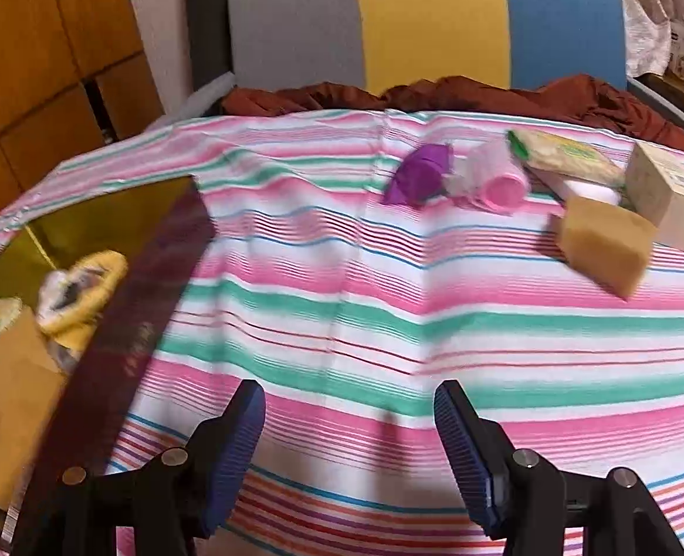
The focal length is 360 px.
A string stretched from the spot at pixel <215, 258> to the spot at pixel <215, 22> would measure 103.3 cm.
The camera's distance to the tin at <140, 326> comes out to 18.1 cm.
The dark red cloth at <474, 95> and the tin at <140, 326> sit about 44.5 cm from each other.
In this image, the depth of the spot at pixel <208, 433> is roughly 8.3 cm.
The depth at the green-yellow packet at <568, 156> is 22.6 cm.
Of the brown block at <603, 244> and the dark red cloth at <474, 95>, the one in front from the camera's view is the brown block.
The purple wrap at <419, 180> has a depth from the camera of 25.0 cm.
